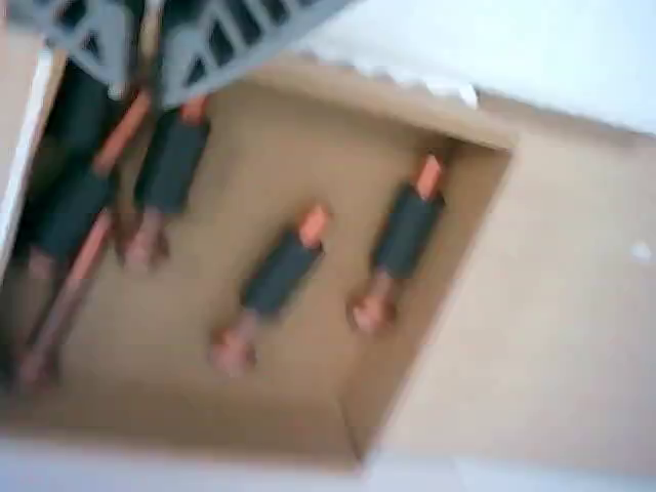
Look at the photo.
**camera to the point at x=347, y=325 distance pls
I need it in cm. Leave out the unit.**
27.7

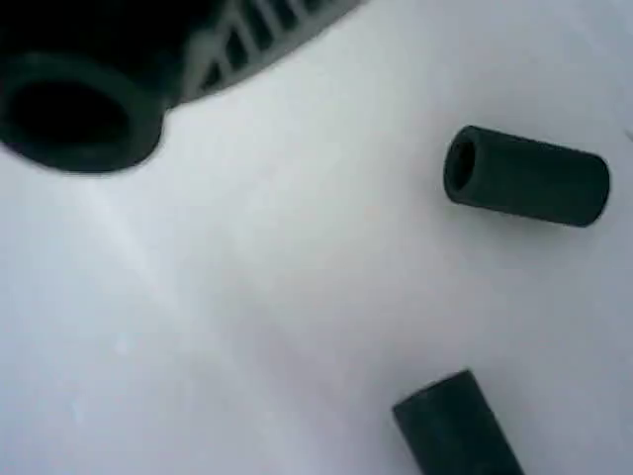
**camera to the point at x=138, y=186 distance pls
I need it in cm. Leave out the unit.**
9.8

